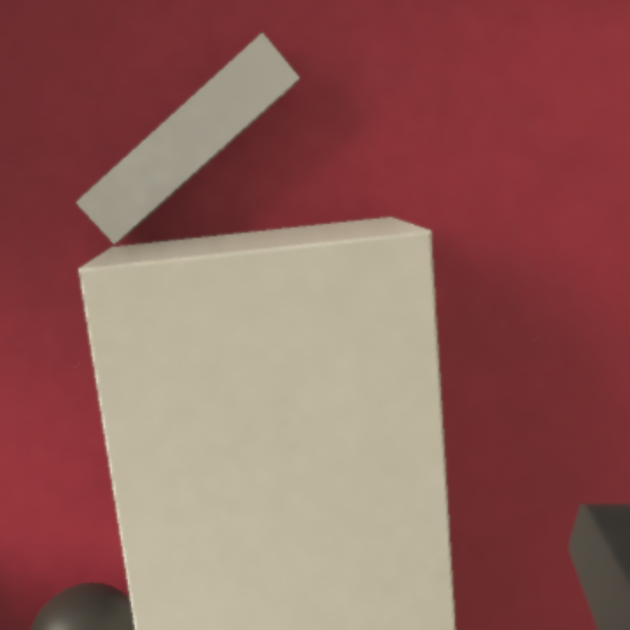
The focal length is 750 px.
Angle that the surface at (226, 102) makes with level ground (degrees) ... 0°
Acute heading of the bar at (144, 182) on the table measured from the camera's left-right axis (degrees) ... 40°
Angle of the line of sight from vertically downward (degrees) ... 13°
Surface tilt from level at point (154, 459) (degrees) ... 0°
